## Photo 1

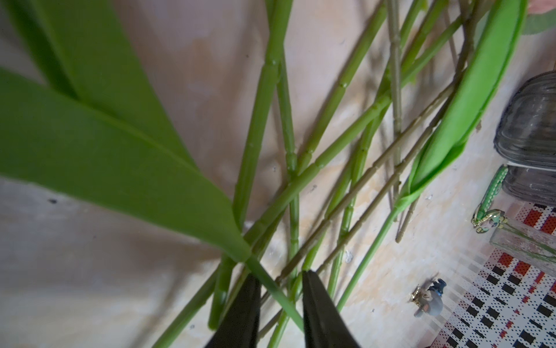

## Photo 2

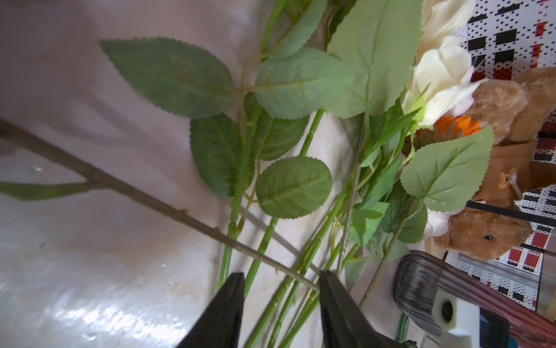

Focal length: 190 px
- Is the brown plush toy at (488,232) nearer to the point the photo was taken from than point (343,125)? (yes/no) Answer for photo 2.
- no
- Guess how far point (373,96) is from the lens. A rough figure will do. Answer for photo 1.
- Looks like 113 millimeters.
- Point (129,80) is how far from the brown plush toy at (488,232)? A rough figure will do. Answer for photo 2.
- About 502 millimeters, straight-line.
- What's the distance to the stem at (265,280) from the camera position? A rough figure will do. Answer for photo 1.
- 87 millimeters.
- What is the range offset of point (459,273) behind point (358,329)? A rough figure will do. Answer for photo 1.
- by 198 millimeters
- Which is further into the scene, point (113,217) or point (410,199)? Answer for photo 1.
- It's point (410,199).
